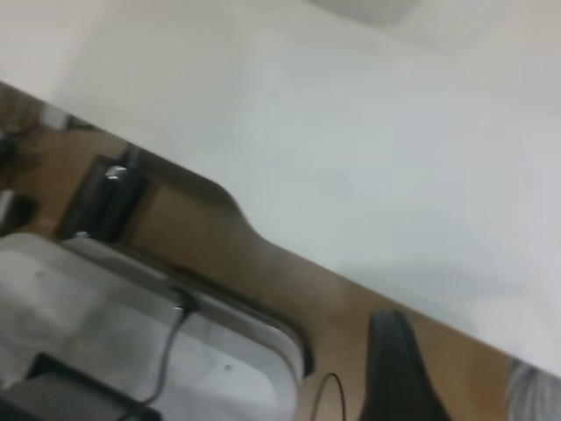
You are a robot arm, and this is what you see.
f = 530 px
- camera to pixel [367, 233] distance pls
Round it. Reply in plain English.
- I'd estimate 17 in.
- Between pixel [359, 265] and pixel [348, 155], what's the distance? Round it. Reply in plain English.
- ~3 in
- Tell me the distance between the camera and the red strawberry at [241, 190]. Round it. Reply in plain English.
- I don't see any red strawberry in this image.
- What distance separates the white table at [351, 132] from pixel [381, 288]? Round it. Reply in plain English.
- Around 5 in.
